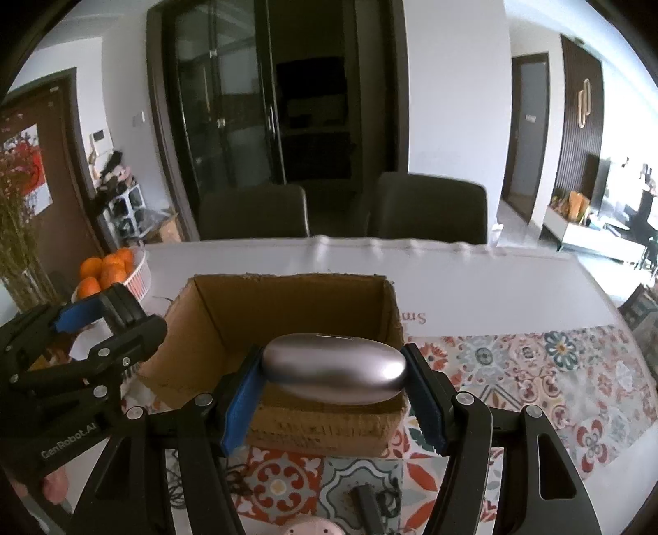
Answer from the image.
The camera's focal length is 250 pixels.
The z-distance from the camera to the spot at (150,110) is 1.05 m.
The real-world distance between the spot at (232,126) and the spot at (379,478) is approximately 1.71 m.
Of the two, the spot at (144,368) and the spot at (232,126), the one nearest the camera is the spot at (144,368).
The camera's distance to the spot at (377,300) comes out to 0.26 m.
Measured from the camera, the spot at (333,212) is 1.74 m away.
Of the spot at (379,478) and the spot at (362,215), the shallower in depth is the spot at (379,478).
